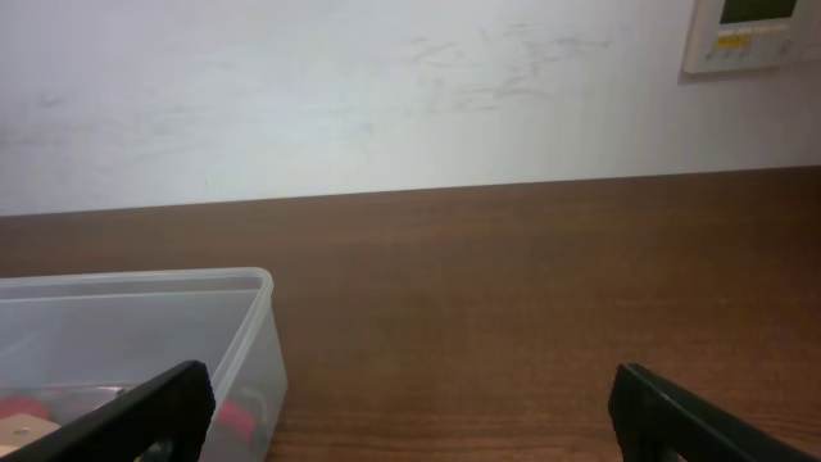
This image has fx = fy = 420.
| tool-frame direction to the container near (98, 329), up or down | Down |
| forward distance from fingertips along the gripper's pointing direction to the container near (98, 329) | 17.7 cm |
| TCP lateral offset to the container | Left by 23.3 cm |
